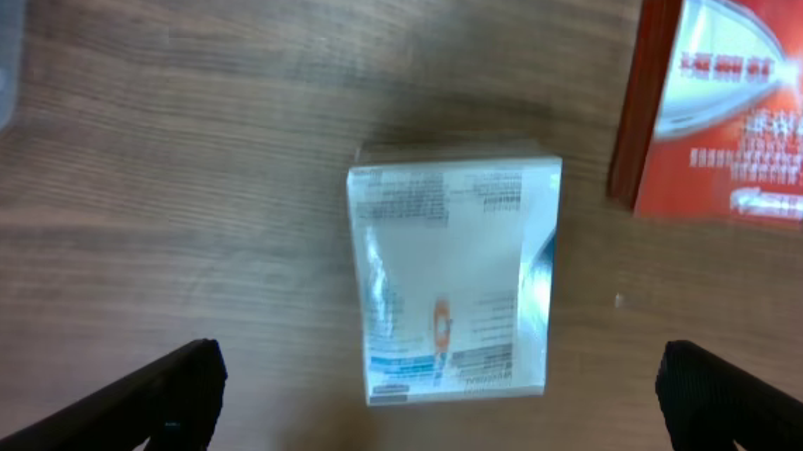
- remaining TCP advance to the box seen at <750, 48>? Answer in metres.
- 0.099m.
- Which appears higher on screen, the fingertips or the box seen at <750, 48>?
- The box seen at <750, 48>.
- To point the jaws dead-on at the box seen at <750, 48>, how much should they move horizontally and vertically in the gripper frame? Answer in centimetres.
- Right by 11.3cm; up by 5.3cm.
